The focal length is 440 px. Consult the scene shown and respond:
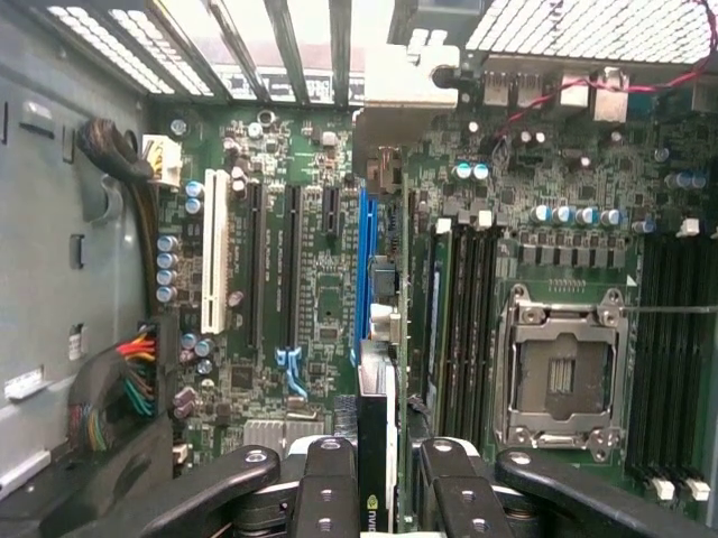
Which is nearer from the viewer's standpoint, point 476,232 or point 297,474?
point 297,474

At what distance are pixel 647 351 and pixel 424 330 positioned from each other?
13.1 centimetres

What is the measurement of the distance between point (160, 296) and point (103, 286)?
0.034 metres

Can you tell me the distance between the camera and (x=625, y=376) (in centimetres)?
25.5

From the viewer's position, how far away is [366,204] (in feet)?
0.779

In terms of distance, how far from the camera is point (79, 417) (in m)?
0.177

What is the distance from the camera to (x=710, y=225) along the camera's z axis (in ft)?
0.780

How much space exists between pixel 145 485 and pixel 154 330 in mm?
72

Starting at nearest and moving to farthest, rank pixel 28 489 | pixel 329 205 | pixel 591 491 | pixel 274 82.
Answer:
1. pixel 591 491
2. pixel 28 489
3. pixel 274 82
4. pixel 329 205

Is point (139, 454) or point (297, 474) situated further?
point (139, 454)

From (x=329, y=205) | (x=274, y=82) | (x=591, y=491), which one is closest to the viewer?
(x=591, y=491)

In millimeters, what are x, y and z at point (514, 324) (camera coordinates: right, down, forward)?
(88, 28, 249)

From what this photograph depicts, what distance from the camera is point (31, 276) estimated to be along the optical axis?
0.518 feet

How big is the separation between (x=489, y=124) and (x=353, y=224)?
93mm

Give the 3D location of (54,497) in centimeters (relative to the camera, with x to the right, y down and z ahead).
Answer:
(-10.1, 7.4, 14.5)

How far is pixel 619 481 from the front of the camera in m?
0.259

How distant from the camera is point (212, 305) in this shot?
0.233 metres

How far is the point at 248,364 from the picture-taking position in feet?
0.813

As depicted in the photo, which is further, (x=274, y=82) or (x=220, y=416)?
(x=220, y=416)

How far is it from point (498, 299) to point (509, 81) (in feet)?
0.385

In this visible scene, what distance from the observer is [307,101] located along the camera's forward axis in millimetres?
232

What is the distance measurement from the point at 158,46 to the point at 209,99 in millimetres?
61

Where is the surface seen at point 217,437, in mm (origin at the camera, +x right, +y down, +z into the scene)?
(-80, 93, 249)
